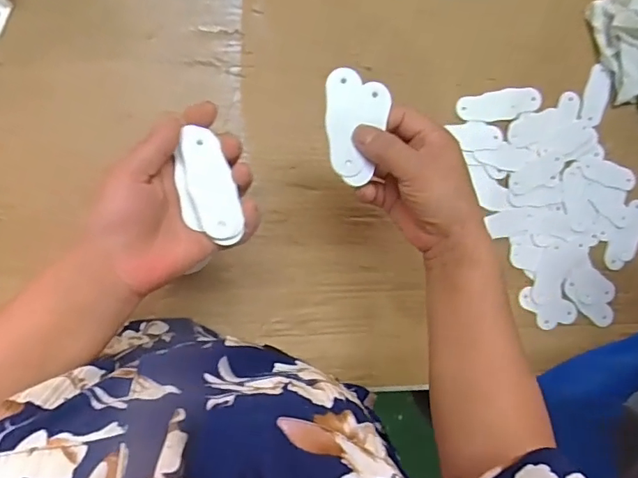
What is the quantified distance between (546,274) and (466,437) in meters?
0.30

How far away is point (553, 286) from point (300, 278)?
300 mm

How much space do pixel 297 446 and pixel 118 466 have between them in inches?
2.93

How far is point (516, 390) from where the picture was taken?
344 millimetres

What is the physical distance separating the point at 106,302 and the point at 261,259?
0.778 ft

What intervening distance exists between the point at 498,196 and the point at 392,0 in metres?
0.25

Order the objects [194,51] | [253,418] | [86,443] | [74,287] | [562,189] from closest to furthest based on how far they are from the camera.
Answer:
1. [86,443]
2. [253,418]
3. [74,287]
4. [194,51]
5. [562,189]

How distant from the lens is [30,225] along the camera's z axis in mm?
510

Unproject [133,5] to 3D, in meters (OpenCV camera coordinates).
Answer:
(-0.189, -0.239, 0.532)

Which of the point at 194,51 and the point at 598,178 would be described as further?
the point at 598,178

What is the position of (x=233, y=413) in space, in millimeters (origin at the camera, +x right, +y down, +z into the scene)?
(-41, 85, 243)

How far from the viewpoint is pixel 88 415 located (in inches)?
9.49

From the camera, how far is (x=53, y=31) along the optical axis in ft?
1.70

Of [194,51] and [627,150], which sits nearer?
[194,51]

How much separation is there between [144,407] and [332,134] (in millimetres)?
221

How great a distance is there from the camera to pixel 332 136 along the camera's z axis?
370mm

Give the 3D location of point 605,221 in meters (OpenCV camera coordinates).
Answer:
(0.343, -0.020, 0.600)

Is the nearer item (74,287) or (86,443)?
(86,443)

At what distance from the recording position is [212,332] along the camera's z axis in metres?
0.52

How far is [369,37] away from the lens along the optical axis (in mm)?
564

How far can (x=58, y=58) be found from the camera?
0.52 meters

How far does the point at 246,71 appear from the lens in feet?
1.78

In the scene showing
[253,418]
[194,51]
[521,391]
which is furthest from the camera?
[194,51]
